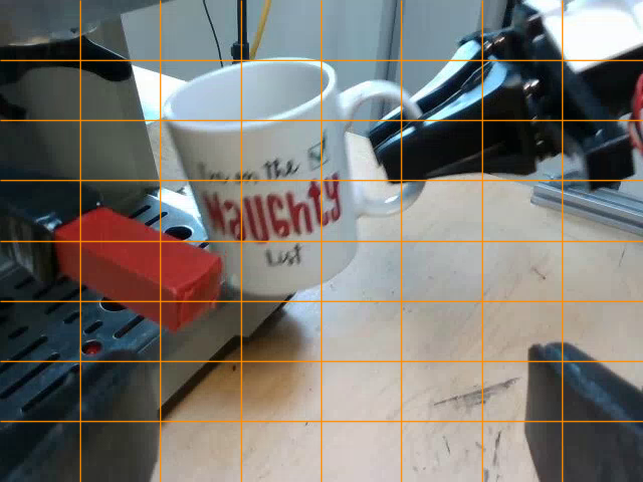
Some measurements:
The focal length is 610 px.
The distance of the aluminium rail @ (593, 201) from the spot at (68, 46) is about 47 cm.
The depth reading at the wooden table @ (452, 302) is 47 cm.
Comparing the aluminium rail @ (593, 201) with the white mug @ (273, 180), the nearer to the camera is the white mug.
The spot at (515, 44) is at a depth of 30 cm.
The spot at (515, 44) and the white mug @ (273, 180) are 14 cm apart.
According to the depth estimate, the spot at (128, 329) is 34 cm from the camera.
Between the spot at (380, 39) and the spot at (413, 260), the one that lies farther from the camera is the spot at (380, 39).
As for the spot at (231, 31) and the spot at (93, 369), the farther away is the spot at (231, 31).
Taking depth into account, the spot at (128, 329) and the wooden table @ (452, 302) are 25 cm apart.
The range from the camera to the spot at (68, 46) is 31 cm.
